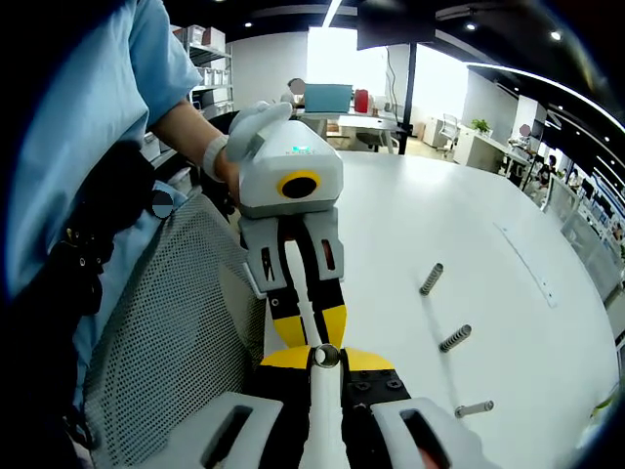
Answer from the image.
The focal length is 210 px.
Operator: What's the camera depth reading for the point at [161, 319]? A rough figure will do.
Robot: approximately 15 centimeters
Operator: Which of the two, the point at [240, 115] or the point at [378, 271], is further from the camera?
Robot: the point at [378, 271]
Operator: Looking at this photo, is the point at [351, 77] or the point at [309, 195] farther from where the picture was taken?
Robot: the point at [351, 77]
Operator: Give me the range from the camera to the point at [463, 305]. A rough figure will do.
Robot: approximately 26 centimeters
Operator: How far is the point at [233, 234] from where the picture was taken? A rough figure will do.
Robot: approximately 27 centimeters
